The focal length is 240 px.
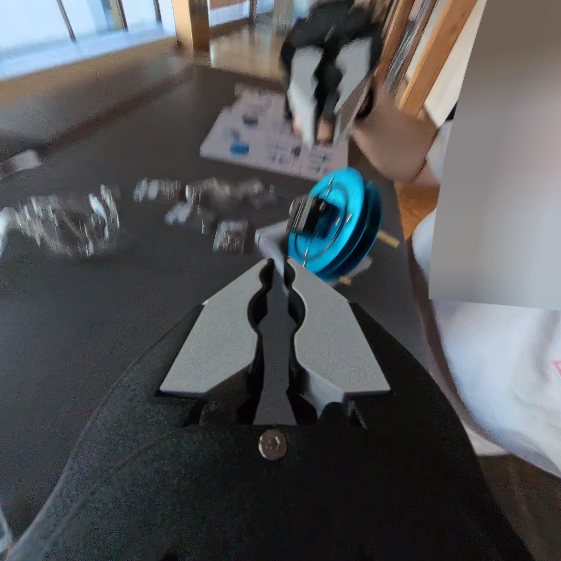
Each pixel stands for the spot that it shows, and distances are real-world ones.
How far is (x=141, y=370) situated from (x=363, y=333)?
0.07 meters

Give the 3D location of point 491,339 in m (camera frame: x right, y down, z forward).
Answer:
(0.215, 0.060, 0.241)

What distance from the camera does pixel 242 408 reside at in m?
0.20

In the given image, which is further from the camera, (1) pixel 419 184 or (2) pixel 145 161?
(1) pixel 419 184

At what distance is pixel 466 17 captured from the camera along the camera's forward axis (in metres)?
1.78

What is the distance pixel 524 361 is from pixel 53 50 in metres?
5.19

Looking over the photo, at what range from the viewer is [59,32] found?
309.2cm

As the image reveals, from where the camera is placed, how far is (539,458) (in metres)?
0.21

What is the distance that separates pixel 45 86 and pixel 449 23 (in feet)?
13.65

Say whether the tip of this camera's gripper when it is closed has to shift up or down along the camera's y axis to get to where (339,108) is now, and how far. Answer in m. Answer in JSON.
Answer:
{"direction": "up", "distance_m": 0.118}

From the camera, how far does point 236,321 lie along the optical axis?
8.7 cm

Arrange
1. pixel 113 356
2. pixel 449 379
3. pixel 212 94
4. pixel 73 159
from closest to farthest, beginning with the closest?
pixel 113 356 < pixel 449 379 < pixel 73 159 < pixel 212 94

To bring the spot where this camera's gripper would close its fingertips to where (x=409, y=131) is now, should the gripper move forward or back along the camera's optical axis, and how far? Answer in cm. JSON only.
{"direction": "forward", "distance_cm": 22.7}

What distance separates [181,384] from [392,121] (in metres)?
0.45

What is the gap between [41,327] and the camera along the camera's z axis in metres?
0.21

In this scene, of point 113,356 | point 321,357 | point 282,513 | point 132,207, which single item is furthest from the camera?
point 132,207

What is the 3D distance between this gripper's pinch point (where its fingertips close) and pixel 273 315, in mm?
119

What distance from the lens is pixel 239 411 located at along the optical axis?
0.20 m

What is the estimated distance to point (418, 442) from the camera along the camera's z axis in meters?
0.05

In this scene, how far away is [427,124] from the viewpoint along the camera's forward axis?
388 mm

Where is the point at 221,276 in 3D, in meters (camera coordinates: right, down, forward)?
(-0.070, -0.005, 0.279)

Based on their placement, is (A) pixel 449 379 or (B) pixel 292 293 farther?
(A) pixel 449 379

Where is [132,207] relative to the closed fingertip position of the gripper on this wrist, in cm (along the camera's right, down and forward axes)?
(-20.4, -8.6, 17.3)

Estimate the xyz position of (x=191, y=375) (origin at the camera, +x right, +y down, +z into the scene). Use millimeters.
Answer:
(-26, 28, 69)

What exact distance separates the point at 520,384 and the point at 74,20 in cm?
565.2

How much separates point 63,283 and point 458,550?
32.8 centimetres

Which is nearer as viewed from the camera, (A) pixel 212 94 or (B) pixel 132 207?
(B) pixel 132 207
